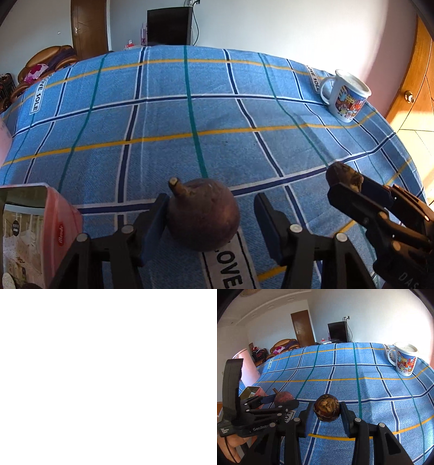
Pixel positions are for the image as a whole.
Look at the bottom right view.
spatial distance the surface at (331, 332) to the surface at (340, 386) ... 198.5 centimeters.
the surface at (300, 390)/the brown round fruit near (327, 408) closer to camera ... The brown round fruit near (327, 408).
nearer the camera, the surface at (339, 345) or the surface at (343, 434) ... The surface at (343, 434).
